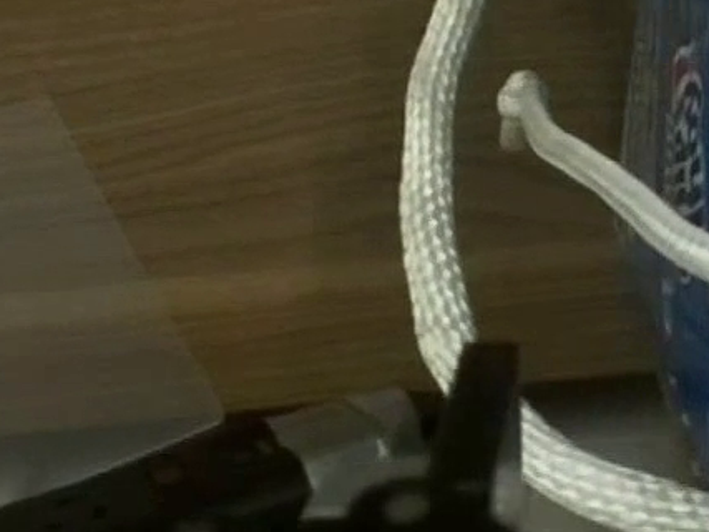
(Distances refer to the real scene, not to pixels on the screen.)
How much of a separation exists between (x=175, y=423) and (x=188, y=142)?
0.110 m

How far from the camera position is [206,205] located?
46.1cm

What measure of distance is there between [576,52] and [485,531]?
329 millimetres

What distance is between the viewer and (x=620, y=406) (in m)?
0.470

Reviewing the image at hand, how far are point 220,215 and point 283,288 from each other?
0.115ft

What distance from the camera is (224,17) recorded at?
1.433ft

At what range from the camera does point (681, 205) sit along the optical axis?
0.252 metres

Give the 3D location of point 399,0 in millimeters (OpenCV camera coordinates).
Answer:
(16, -92, 426)

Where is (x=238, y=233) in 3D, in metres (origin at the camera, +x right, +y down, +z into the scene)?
(-0.040, -0.012, 0.463)

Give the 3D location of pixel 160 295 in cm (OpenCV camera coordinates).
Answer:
(-6.9, 1.0, 47.5)

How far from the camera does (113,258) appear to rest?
0.473 metres

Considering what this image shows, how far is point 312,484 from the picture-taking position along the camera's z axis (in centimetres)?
42.6

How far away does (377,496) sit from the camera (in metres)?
0.119

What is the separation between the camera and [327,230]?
45.7 centimetres

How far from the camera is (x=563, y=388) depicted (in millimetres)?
474

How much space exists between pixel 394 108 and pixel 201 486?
0.143 meters
